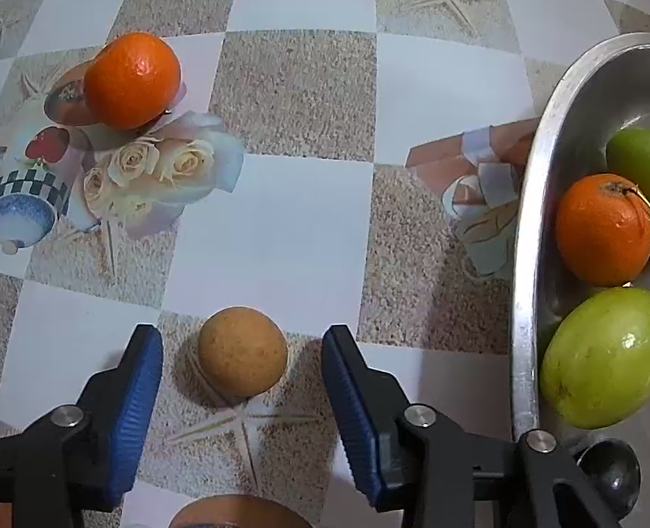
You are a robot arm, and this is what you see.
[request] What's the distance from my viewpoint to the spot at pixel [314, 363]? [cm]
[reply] 13.3
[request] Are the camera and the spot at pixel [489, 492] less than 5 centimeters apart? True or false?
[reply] false
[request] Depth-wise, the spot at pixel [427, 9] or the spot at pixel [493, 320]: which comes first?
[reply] spot at pixel [493, 320]
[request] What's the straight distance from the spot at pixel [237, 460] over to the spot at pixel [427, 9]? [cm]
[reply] 19.6
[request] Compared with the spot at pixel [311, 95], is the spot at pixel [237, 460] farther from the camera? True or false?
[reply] false
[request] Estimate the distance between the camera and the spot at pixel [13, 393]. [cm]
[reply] 13.1
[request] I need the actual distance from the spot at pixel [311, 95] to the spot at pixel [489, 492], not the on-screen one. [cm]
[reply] 14.5
